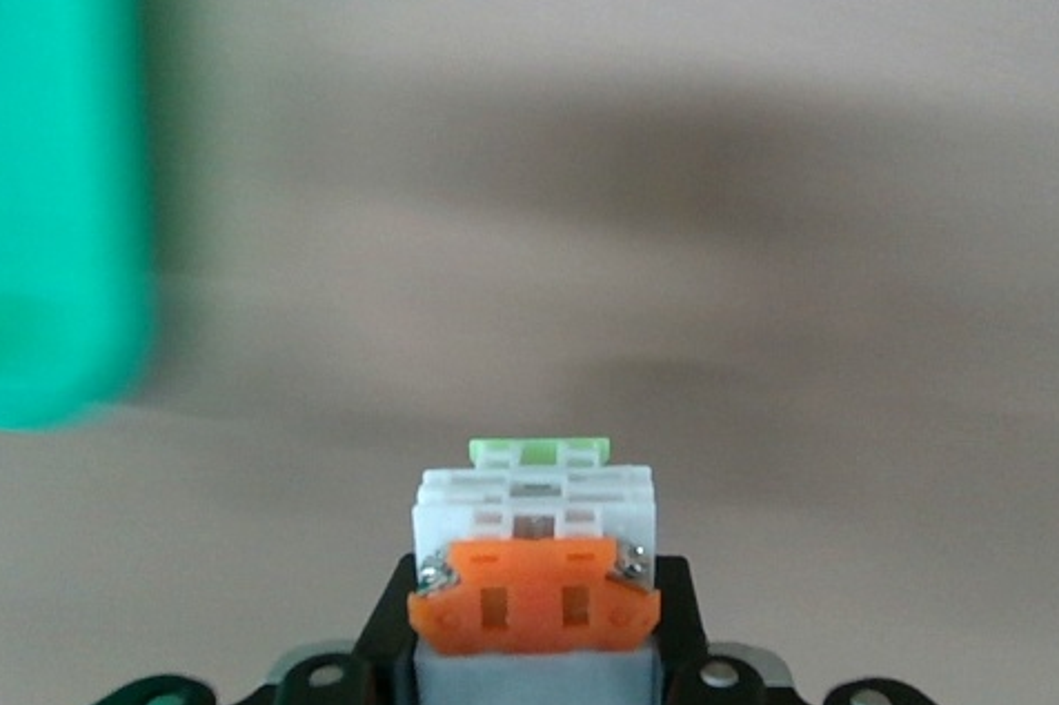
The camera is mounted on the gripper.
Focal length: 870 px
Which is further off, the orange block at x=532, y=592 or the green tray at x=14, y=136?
The farther one is the green tray.
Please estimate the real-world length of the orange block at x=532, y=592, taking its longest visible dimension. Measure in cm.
It measures roughly 3.6 centimeters.
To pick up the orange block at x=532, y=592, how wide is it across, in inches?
That'd be about 0.7 inches.
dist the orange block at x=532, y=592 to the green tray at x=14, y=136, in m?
I get 0.180 meters.
